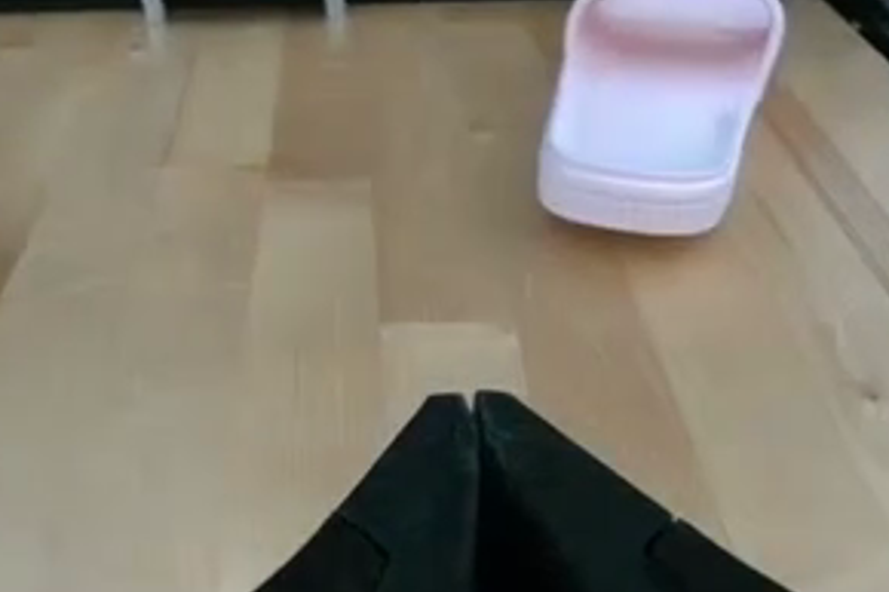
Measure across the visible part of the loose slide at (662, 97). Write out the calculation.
True size ≈ 8.7 cm
Endpoints: (558, 76), (756, 116)
Size in pixels = √((756 - 558)² + (116 - 76)²) = 202 px
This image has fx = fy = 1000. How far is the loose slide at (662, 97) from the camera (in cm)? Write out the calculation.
Distance from the camera = focal length · true size / size in pixels = 1000 · 8.7 / 202 = 43.1 cm
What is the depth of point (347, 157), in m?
0.45
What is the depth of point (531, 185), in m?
0.43
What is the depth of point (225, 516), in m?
0.28
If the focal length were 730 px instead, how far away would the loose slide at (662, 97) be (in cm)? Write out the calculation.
Distance from the camera = focal length · true size / size in pixels = 730 · 8.7 / 202 = 31.4 cm
